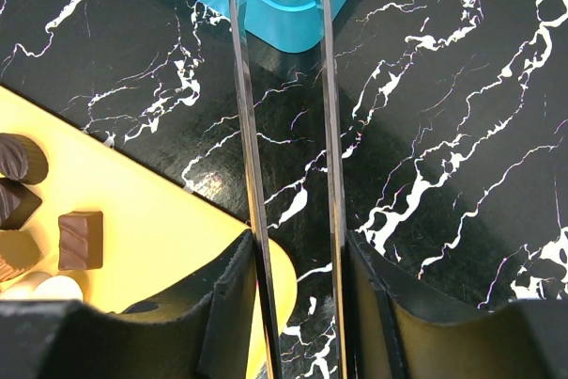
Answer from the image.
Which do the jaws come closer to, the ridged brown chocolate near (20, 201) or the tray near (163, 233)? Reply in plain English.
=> closer: the tray
